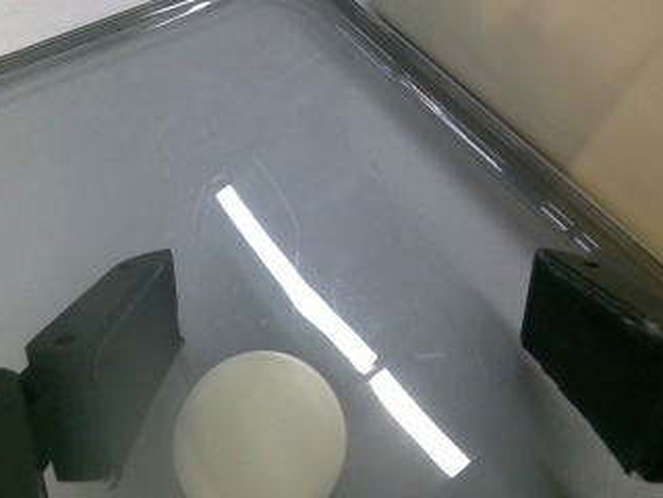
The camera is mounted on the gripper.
### The tray located at [27, 187] — depth, in m? A rough figure will do.
Close to 0.13 m.

### Is it more than 0.04 m from the camera to the small white round disc located at [260, 426]?
yes

### Report the depth value at the spot at pixel [208, 239]. Give it in m. A rough figure will do.
It's roughly 0.12 m from the lens.

### What's the length of the vector from the tray located at [27, 187] to the small white round disc located at [260, 426], in m? A rough figure will do.
Around 0.10 m, point to point.

### How much distance separates the camera from the spot at pixel [521, 102], in m? A rough figure will do.
Close to 0.13 m.

### From the spot at pixel [146, 270], how far is the spot at pixel [525, 179], in m? A rough figure will do.
They're about 0.11 m apart.

### Compute the depth of the spot at pixel [525, 179] in camera coordinates. Give it in m. A rough figure will do.
Maybe 0.13 m.

### depth from camera for the spot at pixel [92, 100]
Give it in m. A rough figure will do.
Around 0.14 m.

